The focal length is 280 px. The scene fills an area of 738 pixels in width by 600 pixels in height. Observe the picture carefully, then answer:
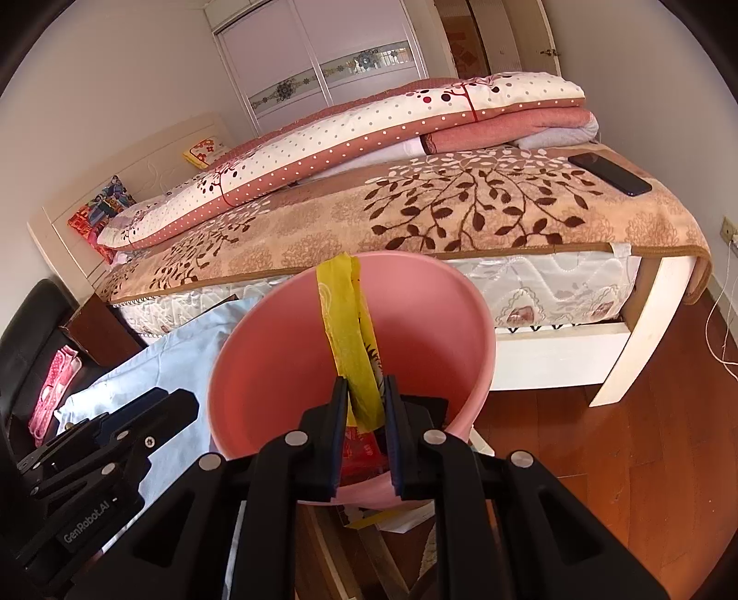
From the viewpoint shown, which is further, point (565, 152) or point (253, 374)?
point (565, 152)

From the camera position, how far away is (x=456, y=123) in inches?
16.66

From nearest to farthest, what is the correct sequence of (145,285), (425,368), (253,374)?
(253,374) → (425,368) → (145,285)

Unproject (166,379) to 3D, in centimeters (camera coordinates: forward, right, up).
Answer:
(28.8, -25.3, -8.3)

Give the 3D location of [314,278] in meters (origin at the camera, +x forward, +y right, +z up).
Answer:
(0.285, -0.053, 0.036)

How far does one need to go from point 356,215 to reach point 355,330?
317 mm

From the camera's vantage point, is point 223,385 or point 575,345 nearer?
point 223,385

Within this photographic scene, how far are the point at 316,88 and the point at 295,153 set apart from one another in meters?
2.235

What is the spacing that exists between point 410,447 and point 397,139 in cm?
54.8

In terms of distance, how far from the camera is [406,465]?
71 mm

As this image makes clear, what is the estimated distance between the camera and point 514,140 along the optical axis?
432 mm

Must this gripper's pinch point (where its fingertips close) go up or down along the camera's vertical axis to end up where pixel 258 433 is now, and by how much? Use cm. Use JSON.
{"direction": "down", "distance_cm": 6.7}

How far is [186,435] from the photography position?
0.219 metres

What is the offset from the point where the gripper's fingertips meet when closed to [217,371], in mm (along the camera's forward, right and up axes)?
(86, -129, -12)

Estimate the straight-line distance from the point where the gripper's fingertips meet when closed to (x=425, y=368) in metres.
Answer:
0.217

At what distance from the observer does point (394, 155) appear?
0.510m

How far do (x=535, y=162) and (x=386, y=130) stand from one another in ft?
0.909

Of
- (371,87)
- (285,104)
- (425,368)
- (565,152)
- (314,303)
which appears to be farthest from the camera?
(285,104)

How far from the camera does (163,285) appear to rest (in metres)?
0.550

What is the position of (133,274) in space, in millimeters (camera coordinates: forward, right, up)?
(720, -796, 132)

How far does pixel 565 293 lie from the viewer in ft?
1.124

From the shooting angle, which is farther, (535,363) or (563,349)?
(535,363)

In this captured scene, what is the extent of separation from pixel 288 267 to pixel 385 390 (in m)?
0.348

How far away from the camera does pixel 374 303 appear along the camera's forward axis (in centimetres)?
30.1

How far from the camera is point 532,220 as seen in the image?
0.293 metres

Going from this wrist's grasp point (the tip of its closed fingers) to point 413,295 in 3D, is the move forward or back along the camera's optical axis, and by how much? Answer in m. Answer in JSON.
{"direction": "forward", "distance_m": 0.144}
